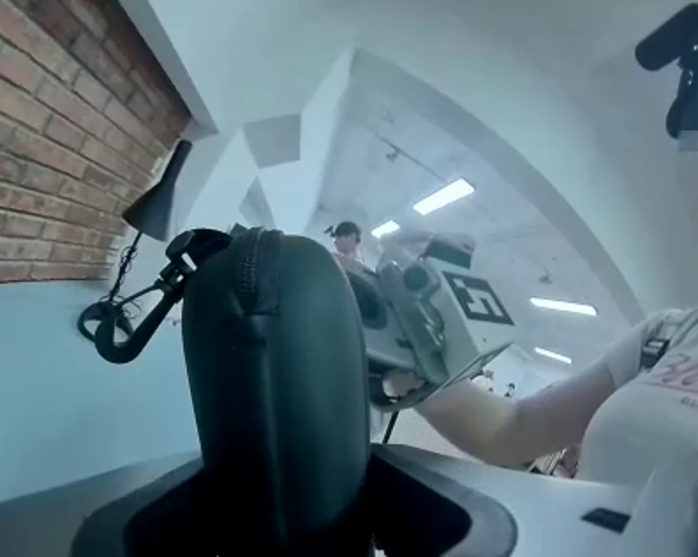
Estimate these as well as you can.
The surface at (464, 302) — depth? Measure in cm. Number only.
17.6
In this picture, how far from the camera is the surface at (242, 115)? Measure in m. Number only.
0.866
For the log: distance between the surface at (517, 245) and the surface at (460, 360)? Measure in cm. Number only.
359.1
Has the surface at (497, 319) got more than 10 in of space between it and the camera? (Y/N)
N.
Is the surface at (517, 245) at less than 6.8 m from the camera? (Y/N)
Y.
